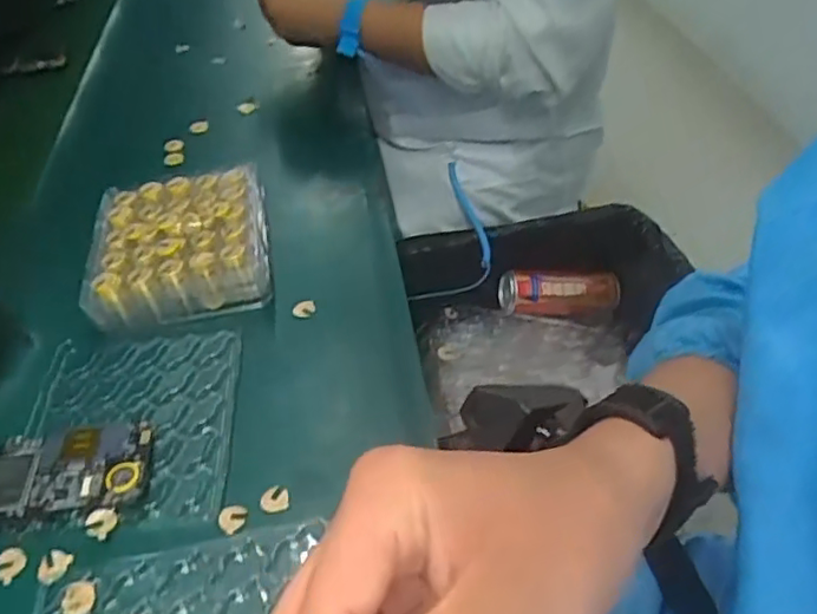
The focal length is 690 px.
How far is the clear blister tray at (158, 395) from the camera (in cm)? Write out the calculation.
Edges: (25, 426), (232, 426)
Real size ≈ 14.5 cm
Size in the image = 232 - 25 = 207 px
Distance from the camera = focal length × real size / size in the image = 690 × 14.5 / 207 = 48.3 cm
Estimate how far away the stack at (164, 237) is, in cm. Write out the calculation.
Edges: (87, 260), (270, 260)
Real size ≈ 16.0 cm
Size in the image = 270 - 87 = 183 px
Distance from the camera = focal length × real size / size in the image = 690 × 16.0 / 183 = 60.3 cm
